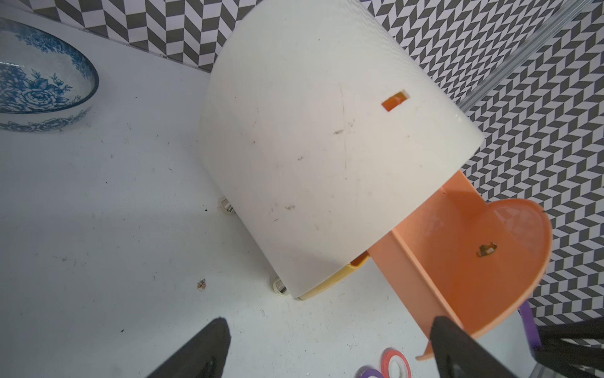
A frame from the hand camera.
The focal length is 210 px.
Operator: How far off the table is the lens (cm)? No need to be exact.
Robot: 28cm
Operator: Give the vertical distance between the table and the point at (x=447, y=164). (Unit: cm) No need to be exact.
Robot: 24cm
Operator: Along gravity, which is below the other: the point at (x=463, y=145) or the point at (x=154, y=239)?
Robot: the point at (x=154, y=239)
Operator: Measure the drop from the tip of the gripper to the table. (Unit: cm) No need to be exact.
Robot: 19cm
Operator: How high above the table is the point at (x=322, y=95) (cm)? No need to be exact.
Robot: 22cm
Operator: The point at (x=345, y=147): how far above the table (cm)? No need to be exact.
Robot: 21cm
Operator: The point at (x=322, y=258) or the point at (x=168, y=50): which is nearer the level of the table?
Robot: the point at (x=168, y=50)
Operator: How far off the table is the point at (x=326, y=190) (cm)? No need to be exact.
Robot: 19cm
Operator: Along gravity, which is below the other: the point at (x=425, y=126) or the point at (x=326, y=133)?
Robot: the point at (x=326, y=133)
